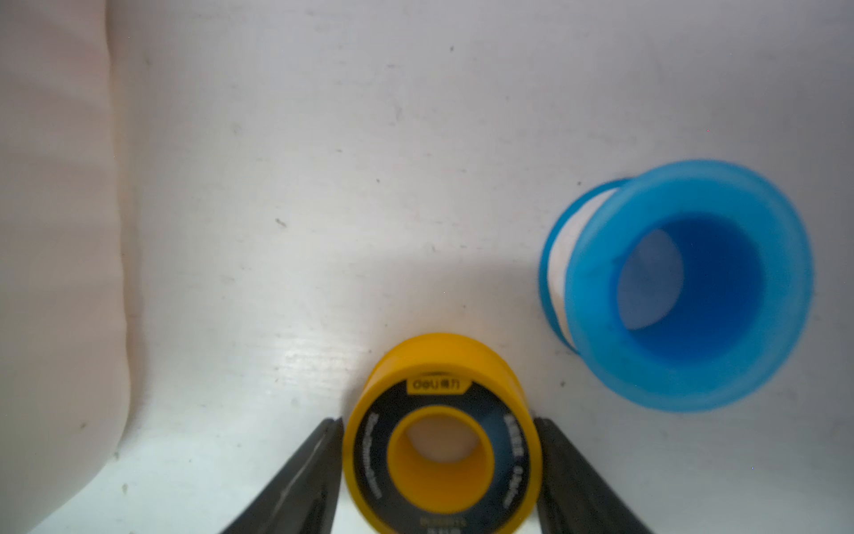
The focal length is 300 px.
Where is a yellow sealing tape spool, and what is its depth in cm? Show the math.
Location: (440, 381)
Edge pixels: (344, 433), (536, 433)
Span in the image = 536 − 344 = 192 px
True span ≈ 5.2 cm
Depth = focal length × true span ÷ span in the image = 300 × 5.2 ÷ 192 = 8.1 cm
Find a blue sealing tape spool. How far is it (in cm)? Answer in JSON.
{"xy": [677, 260], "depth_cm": 8.7}
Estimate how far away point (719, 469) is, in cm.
9.5
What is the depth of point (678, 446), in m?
0.095
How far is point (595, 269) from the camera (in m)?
0.069
